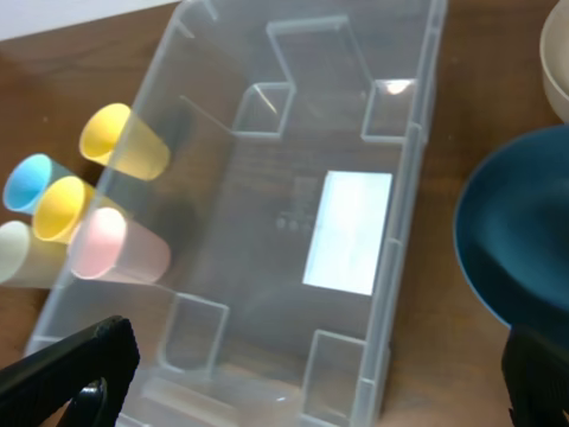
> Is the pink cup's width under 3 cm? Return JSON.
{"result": false}
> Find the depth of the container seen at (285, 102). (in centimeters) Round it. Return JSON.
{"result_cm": 46}
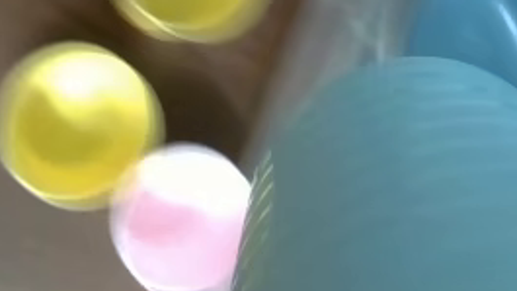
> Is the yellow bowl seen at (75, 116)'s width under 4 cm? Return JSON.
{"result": false}
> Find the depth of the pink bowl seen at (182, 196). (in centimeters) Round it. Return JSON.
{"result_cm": 34}
